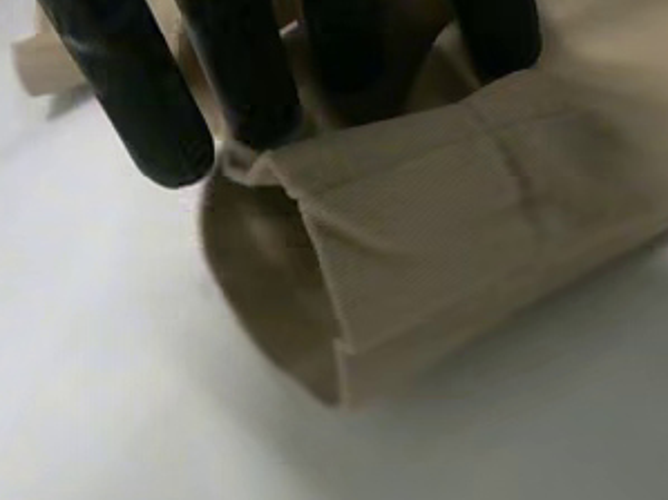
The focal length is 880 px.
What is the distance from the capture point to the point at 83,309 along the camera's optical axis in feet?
1.400

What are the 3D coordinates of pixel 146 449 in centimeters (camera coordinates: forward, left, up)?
(35.8, 7.3, -7.9)

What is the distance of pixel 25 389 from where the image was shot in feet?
1.341

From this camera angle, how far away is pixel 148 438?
1.184 ft

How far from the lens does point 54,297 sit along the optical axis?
442mm

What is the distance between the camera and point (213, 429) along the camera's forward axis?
350 millimetres

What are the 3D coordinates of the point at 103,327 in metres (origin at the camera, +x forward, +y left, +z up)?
(0.415, 0.102, -0.035)

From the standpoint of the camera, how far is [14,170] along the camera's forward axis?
523 mm

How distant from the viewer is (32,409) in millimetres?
399

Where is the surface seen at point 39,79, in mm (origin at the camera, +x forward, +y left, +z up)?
(535, 166, 97)

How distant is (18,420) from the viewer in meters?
0.398

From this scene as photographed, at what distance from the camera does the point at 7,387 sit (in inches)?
16.32
